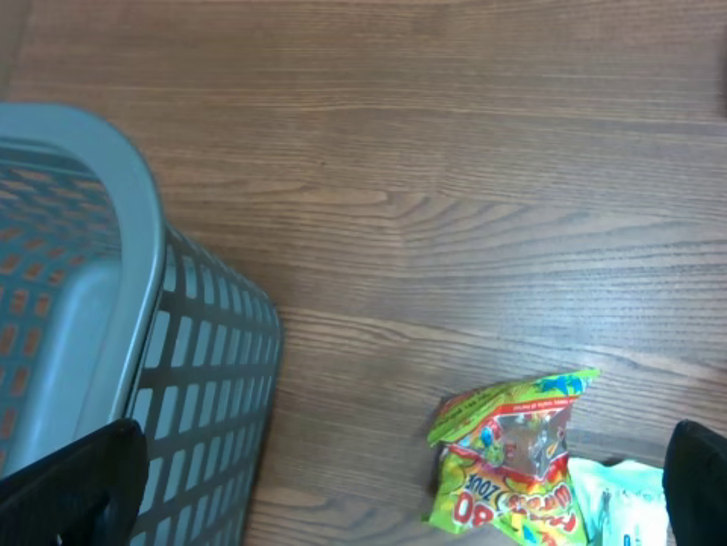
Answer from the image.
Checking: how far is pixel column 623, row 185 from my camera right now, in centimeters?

approximately 43.2 centimeters

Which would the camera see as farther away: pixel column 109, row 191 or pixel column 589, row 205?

pixel column 589, row 205

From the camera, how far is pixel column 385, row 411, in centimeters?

approximately 44.4 centimeters

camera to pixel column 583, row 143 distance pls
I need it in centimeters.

approximately 44.8 centimeters

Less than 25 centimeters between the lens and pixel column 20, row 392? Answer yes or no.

no

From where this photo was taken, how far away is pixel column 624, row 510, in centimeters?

approximately 35.2 centimeters

